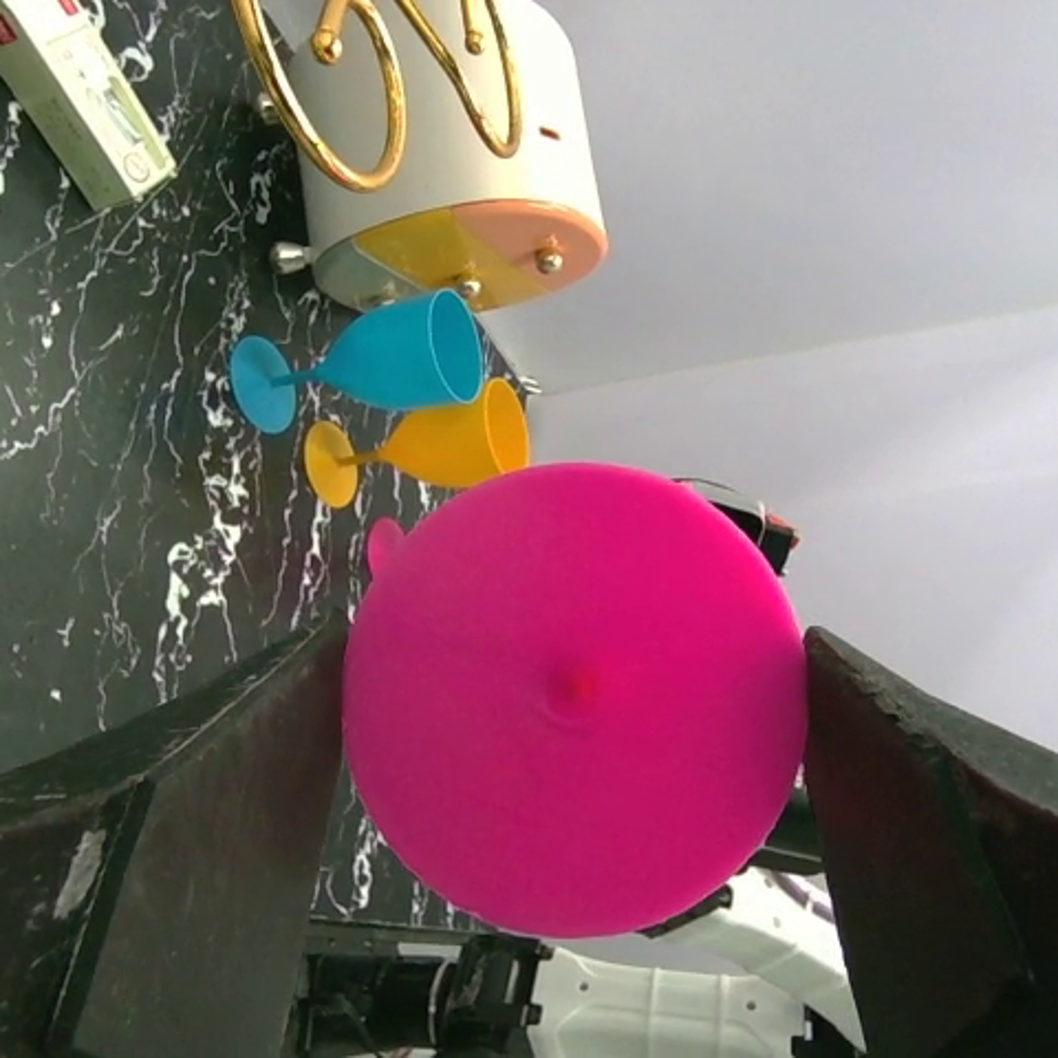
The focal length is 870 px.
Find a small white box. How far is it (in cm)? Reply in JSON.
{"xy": [47, 49], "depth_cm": 46.5}
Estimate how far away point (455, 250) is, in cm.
66.6
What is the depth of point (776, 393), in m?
1.15
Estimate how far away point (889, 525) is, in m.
1.01
